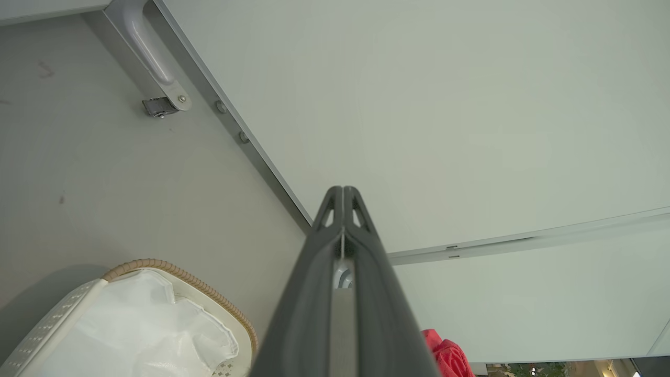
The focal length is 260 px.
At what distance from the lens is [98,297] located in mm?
284

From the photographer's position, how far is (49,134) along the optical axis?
1.141 ft

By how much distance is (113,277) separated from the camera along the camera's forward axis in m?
0.306
